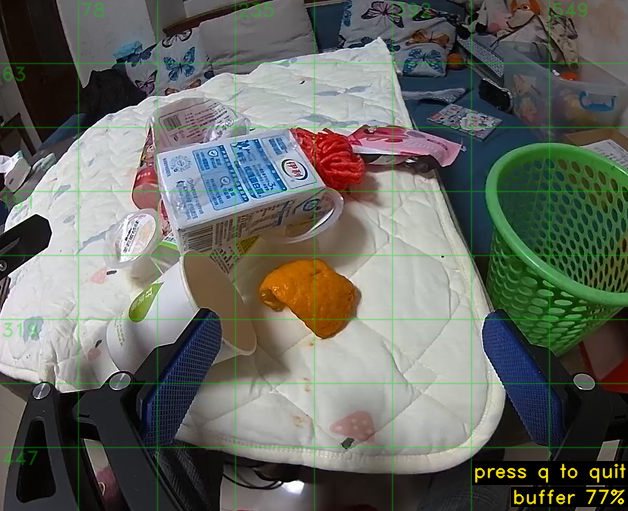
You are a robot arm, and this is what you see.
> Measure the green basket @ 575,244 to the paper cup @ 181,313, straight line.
55.7 centimetres
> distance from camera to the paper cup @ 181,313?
15.8 centimetres
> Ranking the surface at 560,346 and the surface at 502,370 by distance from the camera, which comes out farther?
the surface at 560,346
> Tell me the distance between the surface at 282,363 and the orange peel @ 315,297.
5.0 centimetres
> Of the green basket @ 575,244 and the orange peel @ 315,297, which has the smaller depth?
the orange peel
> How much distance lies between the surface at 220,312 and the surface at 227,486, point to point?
78.6 centimetres
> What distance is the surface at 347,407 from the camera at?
18.0 centimetres
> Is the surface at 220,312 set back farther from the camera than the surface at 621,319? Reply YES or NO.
NO
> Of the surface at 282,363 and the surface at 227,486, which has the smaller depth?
the surface at 282,363
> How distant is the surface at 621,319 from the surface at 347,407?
71.8 centimetres
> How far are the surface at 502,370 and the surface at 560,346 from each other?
36.5 centimetres
